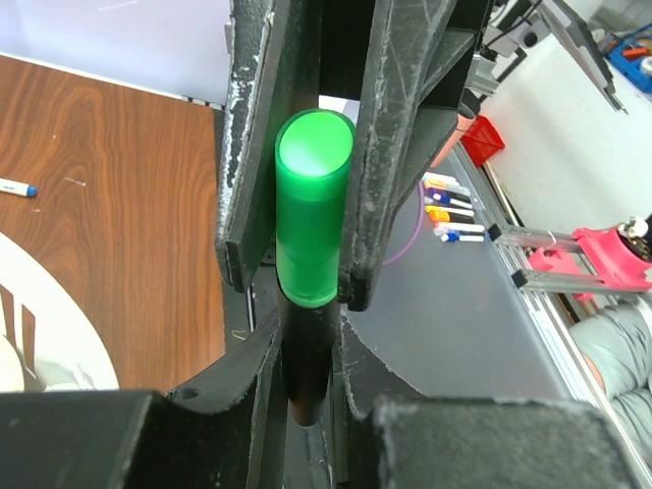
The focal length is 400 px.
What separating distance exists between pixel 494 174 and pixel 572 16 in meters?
2.394

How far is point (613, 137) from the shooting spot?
2.106 meters

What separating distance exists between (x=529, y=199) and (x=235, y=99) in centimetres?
279.6

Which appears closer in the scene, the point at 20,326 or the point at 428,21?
the point at 428,21

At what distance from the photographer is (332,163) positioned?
0.068 metres

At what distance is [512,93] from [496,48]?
7.344ft

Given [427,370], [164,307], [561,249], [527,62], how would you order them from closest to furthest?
[164,307]
[427,370]
[561,249]
[527,62]

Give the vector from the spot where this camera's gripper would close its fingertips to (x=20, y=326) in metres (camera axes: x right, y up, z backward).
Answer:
(-0.222, -0.034, -0.141)

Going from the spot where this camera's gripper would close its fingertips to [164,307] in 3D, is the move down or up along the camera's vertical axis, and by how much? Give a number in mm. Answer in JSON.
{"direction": "down", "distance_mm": 42}

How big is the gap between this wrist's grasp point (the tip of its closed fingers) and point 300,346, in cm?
4.2

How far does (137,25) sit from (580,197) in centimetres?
236.0

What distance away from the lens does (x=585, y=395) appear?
65.2 cm

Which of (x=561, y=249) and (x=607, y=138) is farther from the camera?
(x=607, y=138)

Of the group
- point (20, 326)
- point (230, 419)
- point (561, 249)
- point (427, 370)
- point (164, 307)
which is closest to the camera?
point (230, 419)

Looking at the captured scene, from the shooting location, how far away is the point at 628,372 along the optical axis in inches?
32.83

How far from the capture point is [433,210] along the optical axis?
2.486ft

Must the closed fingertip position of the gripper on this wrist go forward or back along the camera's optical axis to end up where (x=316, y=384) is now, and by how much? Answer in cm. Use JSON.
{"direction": "back", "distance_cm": 2.7}

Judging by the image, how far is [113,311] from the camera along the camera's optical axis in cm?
41.8

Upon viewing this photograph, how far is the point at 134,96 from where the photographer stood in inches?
24.96

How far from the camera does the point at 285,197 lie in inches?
2.81

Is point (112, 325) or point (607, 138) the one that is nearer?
point (112, 325)

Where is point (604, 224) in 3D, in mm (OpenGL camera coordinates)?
(1465, 124, -2115)

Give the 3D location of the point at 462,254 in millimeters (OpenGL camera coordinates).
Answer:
(241, -12, -739)

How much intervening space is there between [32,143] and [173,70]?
0.937 ft

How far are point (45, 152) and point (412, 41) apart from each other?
0.584 meters

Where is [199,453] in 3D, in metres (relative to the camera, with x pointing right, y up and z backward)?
(-0.016, -0.025, -0.048)

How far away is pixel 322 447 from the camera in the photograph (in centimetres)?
42.1
